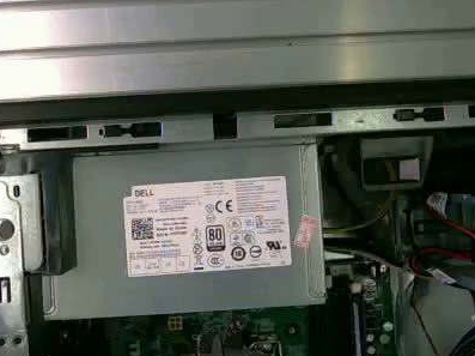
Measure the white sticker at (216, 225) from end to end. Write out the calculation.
Real size ≈ 7.6 cm
Edges: (126, 231), (287, 221)
Size in pixels = sqrt((287 - 126)^2 + (231 - 221)^2) = 161 px
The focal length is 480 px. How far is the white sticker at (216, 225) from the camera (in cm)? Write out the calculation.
Depth = focal length * real size / size in pixels = 480 * 7.6 / 161 = 22.7 cm
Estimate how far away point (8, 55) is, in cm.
38.1
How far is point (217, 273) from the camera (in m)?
0.223
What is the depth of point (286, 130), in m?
0.216
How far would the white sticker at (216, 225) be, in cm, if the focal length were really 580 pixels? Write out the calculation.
Depth = focal length * real size / size in pixels = 580 * 7.6 / 161 = 27.4 cm
